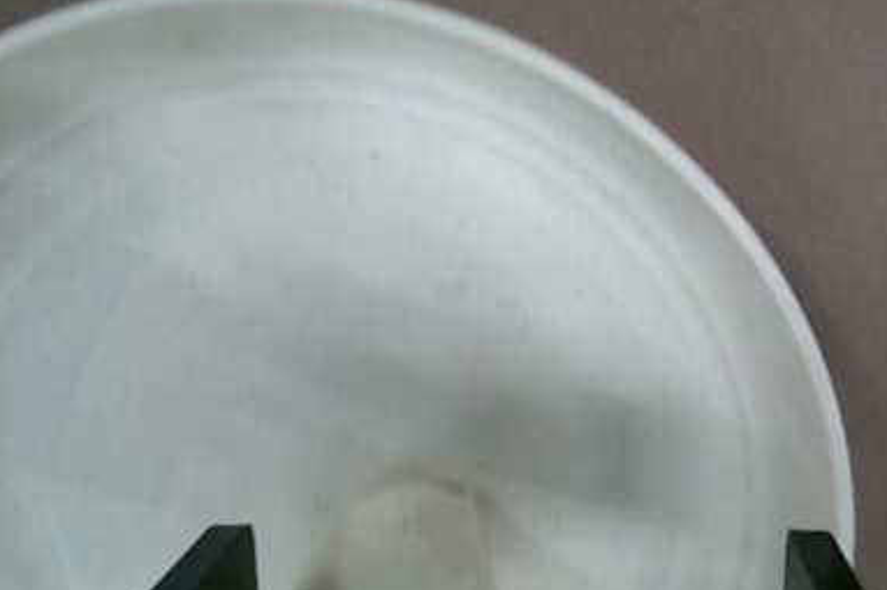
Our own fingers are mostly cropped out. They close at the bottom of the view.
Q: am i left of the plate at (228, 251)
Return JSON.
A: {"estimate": false}
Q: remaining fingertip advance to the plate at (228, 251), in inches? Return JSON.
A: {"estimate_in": 0.3}
